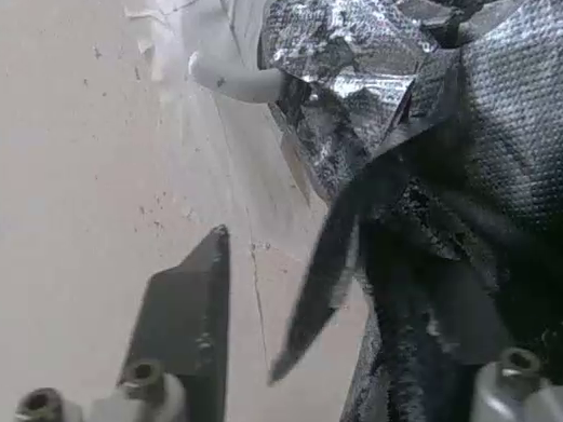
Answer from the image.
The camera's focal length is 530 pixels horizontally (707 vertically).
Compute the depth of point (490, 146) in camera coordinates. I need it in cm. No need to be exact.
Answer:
~12cm
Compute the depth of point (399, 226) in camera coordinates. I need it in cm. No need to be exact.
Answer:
~12cm
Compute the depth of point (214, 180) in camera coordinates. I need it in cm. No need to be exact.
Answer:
~18cm
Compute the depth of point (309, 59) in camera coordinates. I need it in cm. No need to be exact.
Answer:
~13cm
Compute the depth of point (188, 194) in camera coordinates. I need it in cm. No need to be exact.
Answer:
~19cm
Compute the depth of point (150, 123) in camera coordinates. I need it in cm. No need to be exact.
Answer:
~18cm
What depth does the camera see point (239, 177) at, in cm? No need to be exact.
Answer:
~18cm
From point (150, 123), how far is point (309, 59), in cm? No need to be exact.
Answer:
~7cm
